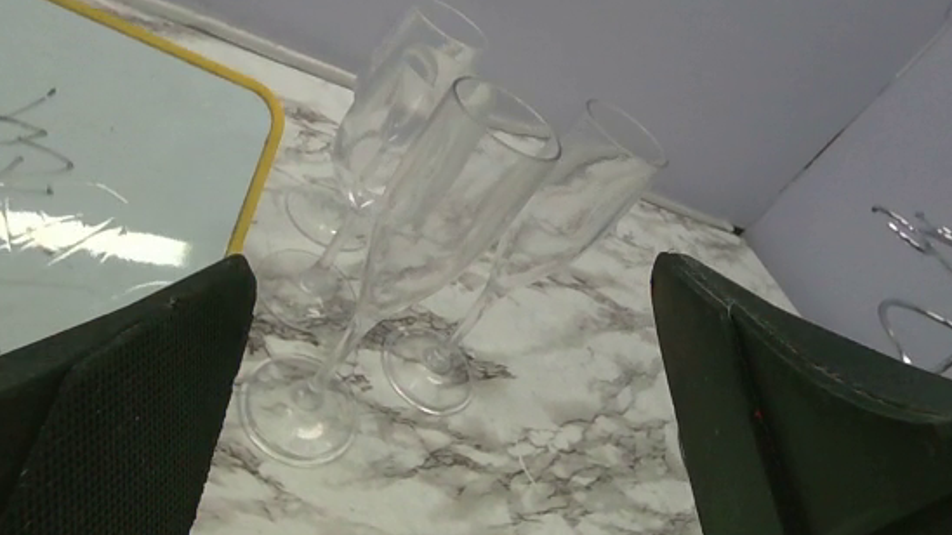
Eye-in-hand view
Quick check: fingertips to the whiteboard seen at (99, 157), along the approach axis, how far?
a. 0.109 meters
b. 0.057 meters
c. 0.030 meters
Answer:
a. 0.109 meters
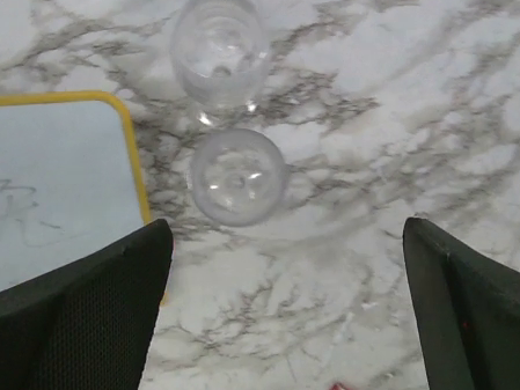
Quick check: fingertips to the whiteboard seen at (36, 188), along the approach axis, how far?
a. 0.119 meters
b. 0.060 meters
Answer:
a. 0.119 meters
